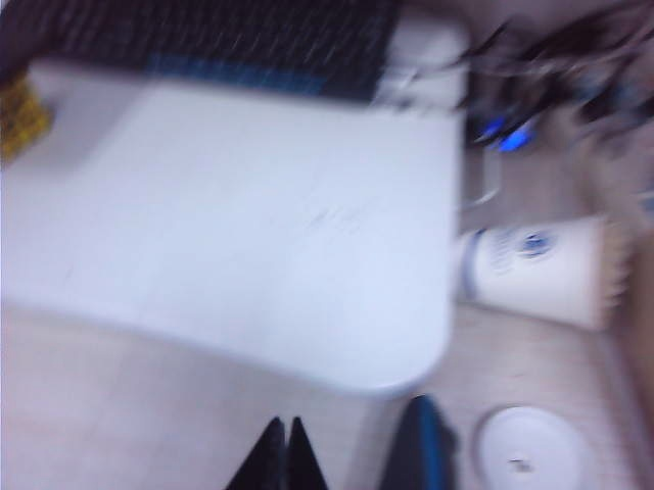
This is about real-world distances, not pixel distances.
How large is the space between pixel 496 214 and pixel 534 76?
0.563 feet

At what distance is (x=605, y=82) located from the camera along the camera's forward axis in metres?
0.469

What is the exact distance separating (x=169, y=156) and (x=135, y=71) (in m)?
0.127

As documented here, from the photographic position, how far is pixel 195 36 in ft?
1.536

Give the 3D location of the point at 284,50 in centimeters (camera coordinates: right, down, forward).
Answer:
(-4.7, -18.8, 45.4)

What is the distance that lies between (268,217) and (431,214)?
0.411 ft

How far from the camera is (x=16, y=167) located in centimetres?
39.9

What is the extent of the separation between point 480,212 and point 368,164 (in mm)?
115

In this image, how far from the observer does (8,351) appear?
0.340 metres

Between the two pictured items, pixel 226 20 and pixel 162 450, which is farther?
pixel 226 20

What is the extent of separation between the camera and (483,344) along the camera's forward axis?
345 millimetres

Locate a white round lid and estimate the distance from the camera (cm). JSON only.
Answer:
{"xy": [525, 449], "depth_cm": 29.6}

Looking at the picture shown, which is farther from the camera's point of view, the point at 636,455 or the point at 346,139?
the point at 346,139

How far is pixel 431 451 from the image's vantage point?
24.5 centimetres

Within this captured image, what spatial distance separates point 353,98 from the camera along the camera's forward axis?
17.05 inches

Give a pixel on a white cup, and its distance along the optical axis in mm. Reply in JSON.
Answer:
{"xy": [536, 270], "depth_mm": 304}

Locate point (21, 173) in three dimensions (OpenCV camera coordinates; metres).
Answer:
(-0.263, -0.060, 0.395)

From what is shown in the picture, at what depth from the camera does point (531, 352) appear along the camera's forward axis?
0.340 m

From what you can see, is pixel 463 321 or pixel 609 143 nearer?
pixel 463 321
